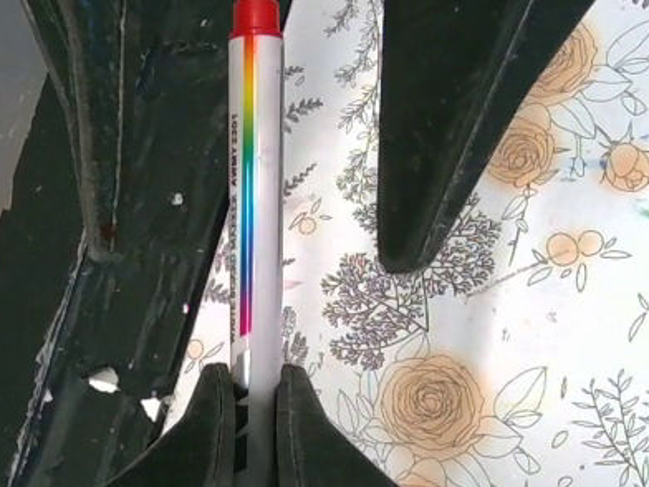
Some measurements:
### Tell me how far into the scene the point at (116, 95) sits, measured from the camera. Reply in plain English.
The point at (116, 95) appears at a camera distance of 9.6 cm.

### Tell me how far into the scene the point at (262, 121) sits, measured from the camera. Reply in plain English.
The point at (262, 121) appears at a camera distance of 12.4 cm.

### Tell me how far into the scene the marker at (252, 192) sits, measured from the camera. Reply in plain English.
The marker at (252, 192) appears at a camera distance of 12.3 cm.

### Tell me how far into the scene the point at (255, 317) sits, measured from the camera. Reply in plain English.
The point at (255, 317) appears at a camera distance of 12.4 cm.

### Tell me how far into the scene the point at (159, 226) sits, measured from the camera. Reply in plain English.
The point at (159, 226) appears at a camera distance of 30.2 cm.

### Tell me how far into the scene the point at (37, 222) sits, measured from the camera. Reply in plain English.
The point at (37, 222) appears at a camera distance of 31.7 cm.

